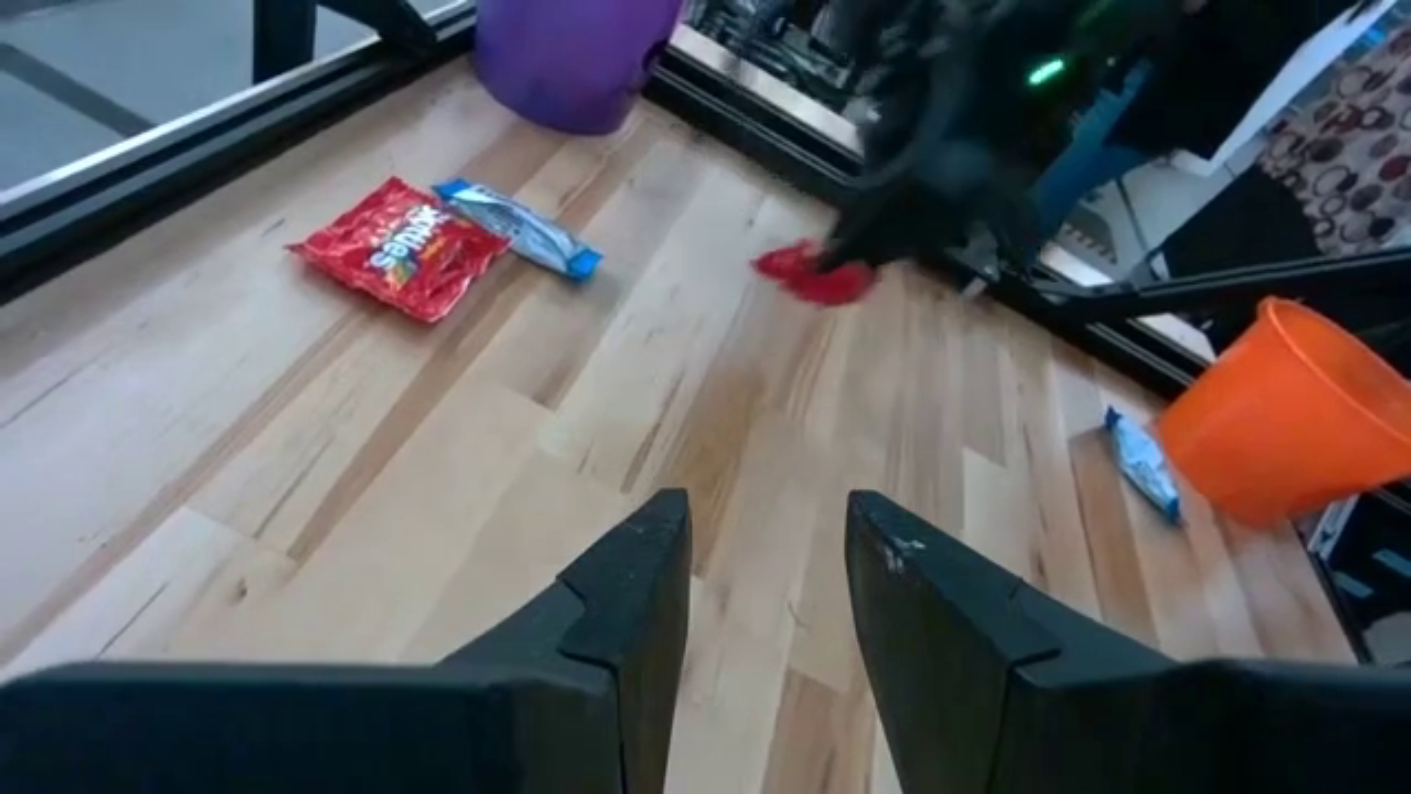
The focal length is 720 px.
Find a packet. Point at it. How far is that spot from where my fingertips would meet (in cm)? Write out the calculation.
Where the fingertips would meet: pixel (776, 528), depth ≈ 11.0 cm
Packet: pixel (816, 274), depth ≈ 37.5 cm
Forward = object depth - fingertip depth = 37.5 - 11.0 = 26.5 cm
Right of the fingertips ≈ 4.6 cm
Down from the fingertips ≈ -8.6 cm
Distance = √(forward² + right² + down²) = √(26.5² + 4.6² + (-8.6)²) = 28.2 cm
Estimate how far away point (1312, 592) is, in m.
0.510
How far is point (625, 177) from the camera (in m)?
0.477
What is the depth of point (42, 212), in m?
0.265
